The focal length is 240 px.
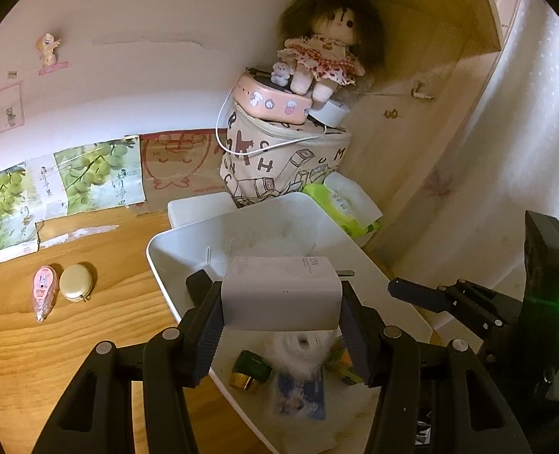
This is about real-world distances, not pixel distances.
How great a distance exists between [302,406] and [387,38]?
0.522m

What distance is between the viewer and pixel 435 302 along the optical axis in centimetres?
15.6

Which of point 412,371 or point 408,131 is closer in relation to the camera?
point 412,371

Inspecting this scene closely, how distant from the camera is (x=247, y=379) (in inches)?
8.23

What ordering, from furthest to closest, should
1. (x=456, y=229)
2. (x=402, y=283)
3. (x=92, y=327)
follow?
(x=456, y=229) > (x=92, y=327) > (x=402, y=283)

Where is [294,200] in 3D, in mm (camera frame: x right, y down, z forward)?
(23, -39, 358)

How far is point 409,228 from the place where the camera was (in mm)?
394

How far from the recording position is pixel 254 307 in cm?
9.7

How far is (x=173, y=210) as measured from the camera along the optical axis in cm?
33.8

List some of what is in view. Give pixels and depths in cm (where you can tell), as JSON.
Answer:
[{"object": "cream round case", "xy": [76, 282], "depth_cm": 22.0}, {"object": "white charger block", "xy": [281, 292], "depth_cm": 9.6}, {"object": "pink correction tape", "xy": [42, 288]}, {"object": "gold cap", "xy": [244, 381], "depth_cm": 20.8}, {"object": "white bin", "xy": [170, 253], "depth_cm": 25.8}]

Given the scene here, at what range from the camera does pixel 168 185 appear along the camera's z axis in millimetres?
403

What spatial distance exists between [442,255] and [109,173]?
59.5cm

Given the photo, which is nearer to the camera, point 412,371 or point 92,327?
point 412,371

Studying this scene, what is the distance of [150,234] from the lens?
32.8 cm

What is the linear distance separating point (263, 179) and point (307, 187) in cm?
9.4

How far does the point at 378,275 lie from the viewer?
29.6 cm

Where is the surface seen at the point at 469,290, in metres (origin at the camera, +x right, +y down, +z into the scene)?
(0.161, 0.054, 0.150)

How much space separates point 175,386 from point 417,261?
0.440 meters
